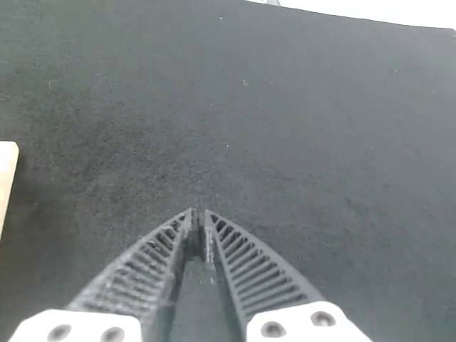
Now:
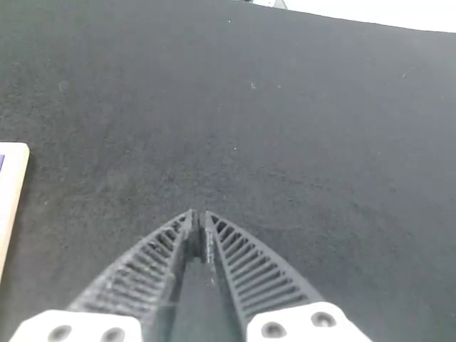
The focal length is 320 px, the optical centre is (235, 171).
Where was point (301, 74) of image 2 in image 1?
[294, 71]
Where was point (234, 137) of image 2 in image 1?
[227, 134]
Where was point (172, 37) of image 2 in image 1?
[163, 34]
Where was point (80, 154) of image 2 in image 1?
[71, 153]
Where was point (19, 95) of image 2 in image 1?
[8, 94]
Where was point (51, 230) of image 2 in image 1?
[42, 230]
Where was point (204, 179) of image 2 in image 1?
[196, 176]
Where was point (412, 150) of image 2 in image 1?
[405, 146]
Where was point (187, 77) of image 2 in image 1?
[179, 74]
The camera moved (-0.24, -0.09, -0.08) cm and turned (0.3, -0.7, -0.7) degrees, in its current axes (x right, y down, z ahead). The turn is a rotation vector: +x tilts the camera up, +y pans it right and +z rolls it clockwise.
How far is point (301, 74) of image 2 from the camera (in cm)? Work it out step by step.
Match in image 1: (294, 71)
Lens distortion: small
Without the rotation = (294, 71) rotated by (-0.3, 0.7, 0.7) degrees = (299, 73)
Shift in x = 299 - 301 = -2 px, too small to triangulate
Estimated depth ≈ 31.8 cm
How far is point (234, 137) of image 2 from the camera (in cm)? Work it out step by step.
Match in image 1: (227, 134)
Lens distortion: small
Without the rotation = (227, 134) rotated by (-0.3, 0.7, 0.7) degrees = (231, 136)
Shift in x = 231 - 234 = -3 px, too small to triangulate
Estimated depth ≈ 25.3 cm
